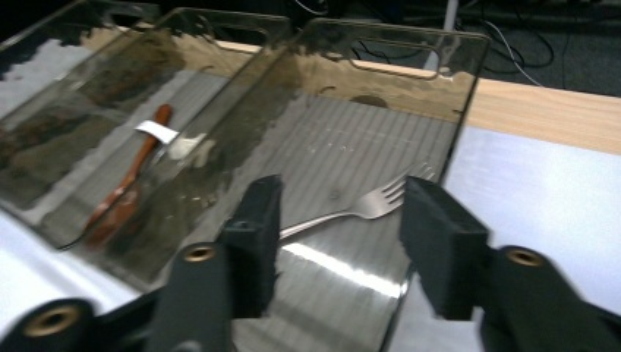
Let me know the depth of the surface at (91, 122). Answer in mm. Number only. 332
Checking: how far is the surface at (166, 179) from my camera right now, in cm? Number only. 19.8
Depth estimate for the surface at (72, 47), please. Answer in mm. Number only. 432
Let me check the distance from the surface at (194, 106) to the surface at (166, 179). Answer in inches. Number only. 7.5
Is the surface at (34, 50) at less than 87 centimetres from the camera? yes
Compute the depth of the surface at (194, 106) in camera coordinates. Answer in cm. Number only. 36.3
